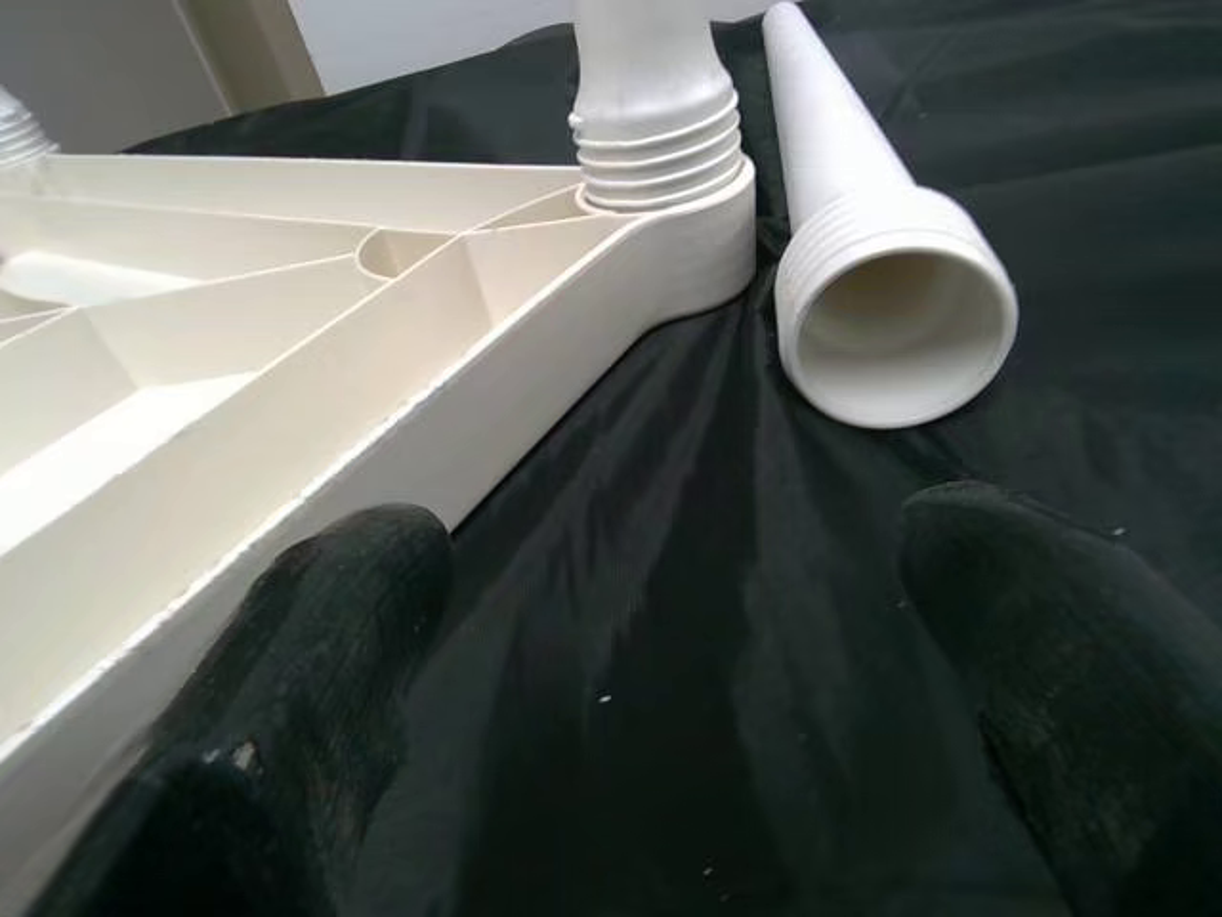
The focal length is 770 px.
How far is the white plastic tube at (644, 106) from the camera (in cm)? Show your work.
Real size ~ 4.6 cm
Edges: (575, 106), (736, 106)
Size in pixels = 736 - 575 = 161 px
Distance from the camera = focal length * real size / size in pixels = 770 * 4.6 / 161 = 22.0 cm
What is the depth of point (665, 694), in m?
0.137
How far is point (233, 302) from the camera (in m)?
0.254
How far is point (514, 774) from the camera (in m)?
0.129
